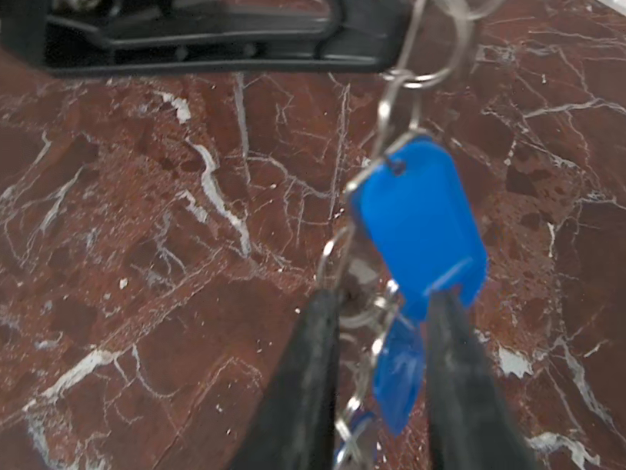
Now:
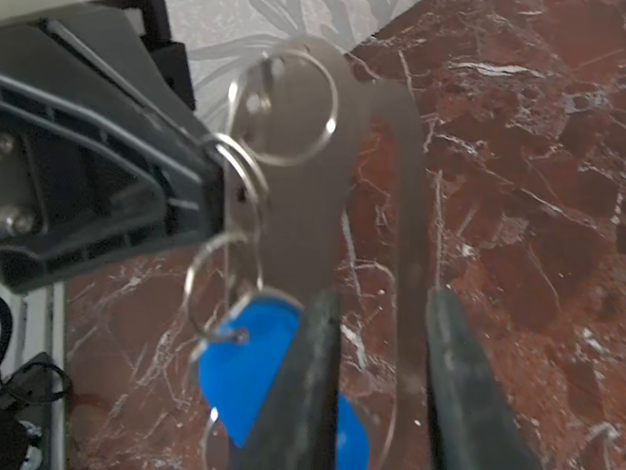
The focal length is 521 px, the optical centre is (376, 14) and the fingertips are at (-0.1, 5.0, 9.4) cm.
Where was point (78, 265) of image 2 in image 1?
[155, 64]
